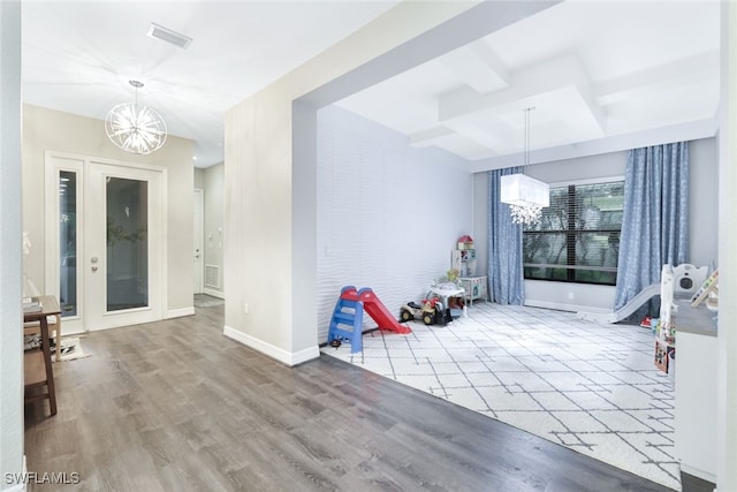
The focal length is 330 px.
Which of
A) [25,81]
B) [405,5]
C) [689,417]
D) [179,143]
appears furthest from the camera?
[179,143]

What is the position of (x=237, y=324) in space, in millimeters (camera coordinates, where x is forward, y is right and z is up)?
(4098, -1614, -967)

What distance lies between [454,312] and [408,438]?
3.48 meters

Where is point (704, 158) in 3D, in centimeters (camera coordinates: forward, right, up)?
(470, 475, 124)

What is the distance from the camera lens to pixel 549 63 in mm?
3164

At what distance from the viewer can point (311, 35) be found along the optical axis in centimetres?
266

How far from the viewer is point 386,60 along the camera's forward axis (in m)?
2.50

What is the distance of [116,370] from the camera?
3.15m

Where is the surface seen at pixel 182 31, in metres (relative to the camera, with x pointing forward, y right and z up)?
(2.60, -1.46, 1.68)

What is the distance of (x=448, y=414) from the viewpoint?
2404 millimetres

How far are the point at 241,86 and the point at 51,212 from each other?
116 inches

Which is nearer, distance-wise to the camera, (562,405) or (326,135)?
(562,405)

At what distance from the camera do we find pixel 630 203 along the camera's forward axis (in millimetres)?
5215

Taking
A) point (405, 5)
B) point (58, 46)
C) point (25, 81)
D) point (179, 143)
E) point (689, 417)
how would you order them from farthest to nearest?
point (179, 143) > point (25, 81) > point (58, 46) > point (405, 5) > point (689, 417)

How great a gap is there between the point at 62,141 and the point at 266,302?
3438 mm

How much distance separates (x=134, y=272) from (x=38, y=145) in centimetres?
190

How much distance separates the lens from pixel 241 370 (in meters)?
3.18

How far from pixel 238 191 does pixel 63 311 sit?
9.08 ft

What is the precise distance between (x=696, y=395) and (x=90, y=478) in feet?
10.6

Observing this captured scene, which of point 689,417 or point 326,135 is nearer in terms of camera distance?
point 689,417

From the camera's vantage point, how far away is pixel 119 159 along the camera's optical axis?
4.66m

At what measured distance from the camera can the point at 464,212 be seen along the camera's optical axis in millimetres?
6824

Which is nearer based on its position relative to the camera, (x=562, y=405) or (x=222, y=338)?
(x=562, y=405)
